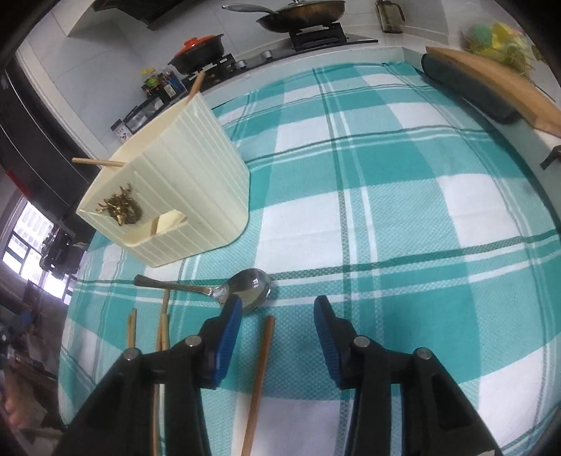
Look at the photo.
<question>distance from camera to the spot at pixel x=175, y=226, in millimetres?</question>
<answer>180</answer>
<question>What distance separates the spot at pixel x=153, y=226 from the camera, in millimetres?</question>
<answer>177</answer>
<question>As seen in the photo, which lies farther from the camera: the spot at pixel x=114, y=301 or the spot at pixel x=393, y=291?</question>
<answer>spot at pixel x=114, y=301</answer>
